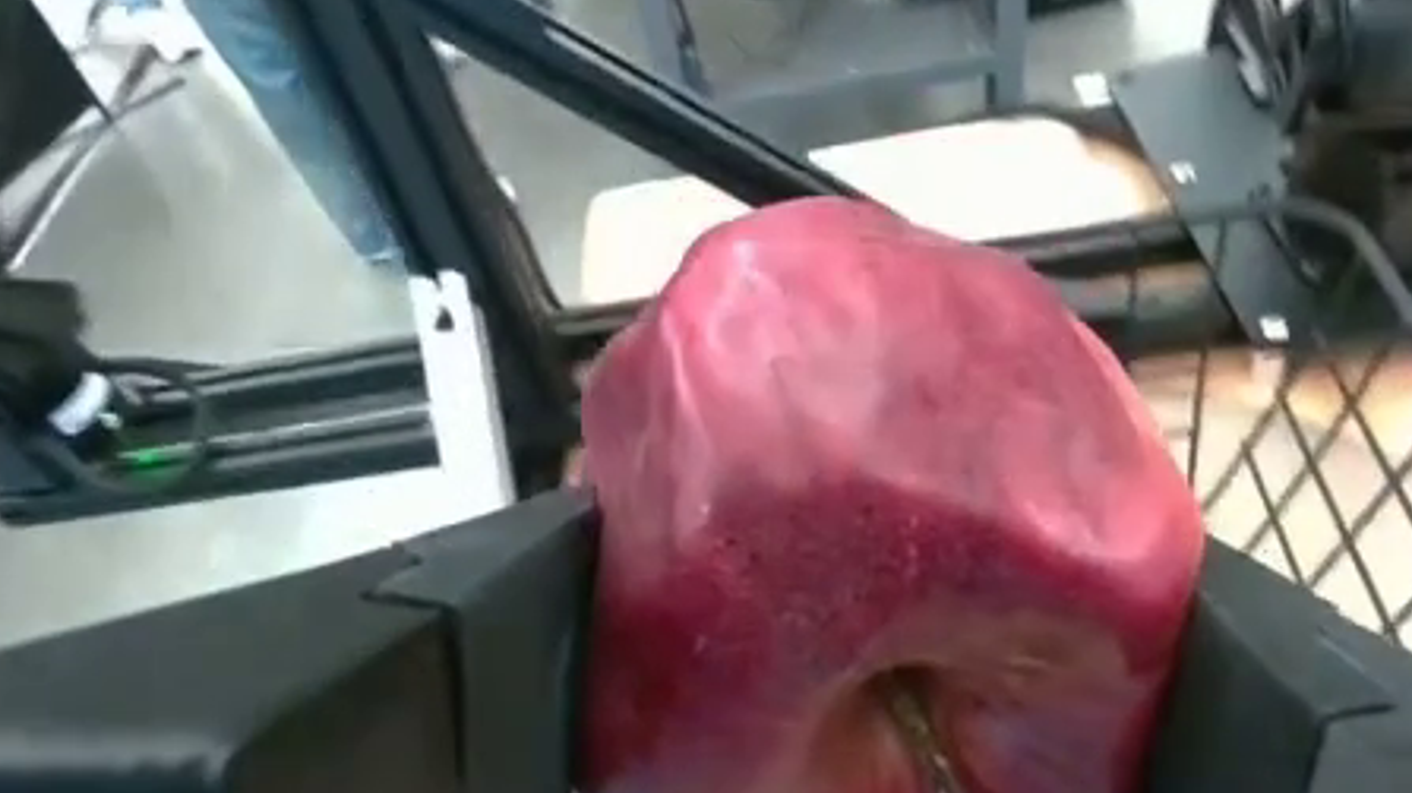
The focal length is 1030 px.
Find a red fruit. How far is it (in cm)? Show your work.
Position in the image: (882, 560)
Edges: (601, 551), (1201, 551)
Apparent size = 1201 − 601 = 600 px
Actual size ≈ 4.8 cm
Depth = focal length × actual size ÷ apparent size = 1030 × 4.8 ÷ 600 = 8.2 cm
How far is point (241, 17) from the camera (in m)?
1.665
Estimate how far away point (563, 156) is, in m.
2.047
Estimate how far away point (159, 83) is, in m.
2.908
